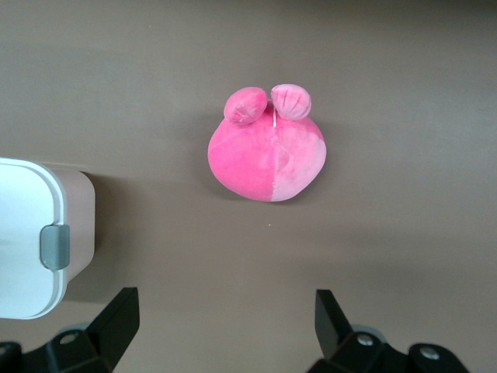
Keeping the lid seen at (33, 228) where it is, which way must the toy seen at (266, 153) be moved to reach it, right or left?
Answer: left
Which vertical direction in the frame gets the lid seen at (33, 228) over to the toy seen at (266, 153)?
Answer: up
